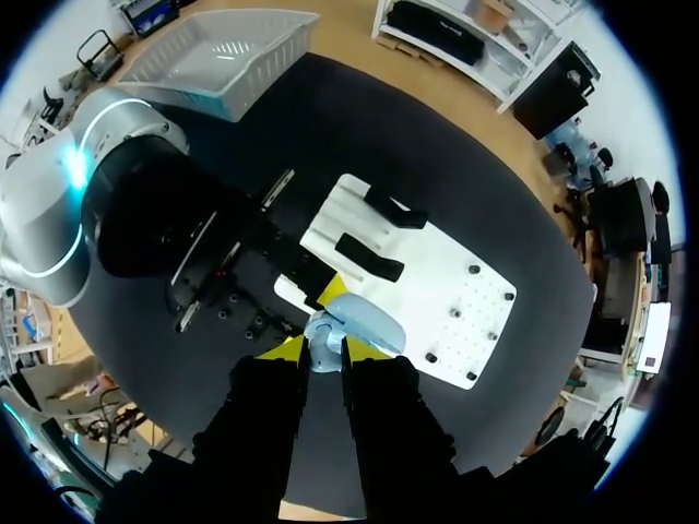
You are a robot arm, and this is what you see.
* **the case lid at <366, 319> depth value (cm):** 12
* **distance from camera to point <475, 280> (cm):** 26
* **point <317, 63> observed depth (cm):** 28
* **point <378, 204> depth (from camera) (cm):** 23
* **point <362, 118> camera distance (cm):** 28
* **lens-to-point <338, 171> distance (cm):** 26
* **greater camera distance (point <257, 304>, point <415, 219>):** point <415, 219>
